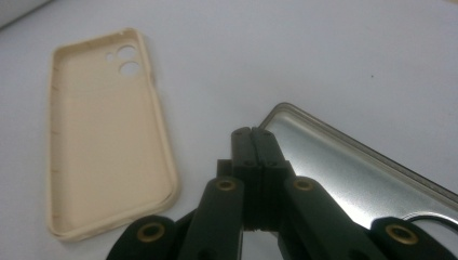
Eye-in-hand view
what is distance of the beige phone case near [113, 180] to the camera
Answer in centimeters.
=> around 15.7 centimeters
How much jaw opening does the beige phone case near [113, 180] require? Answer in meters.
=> around 0.086 meters
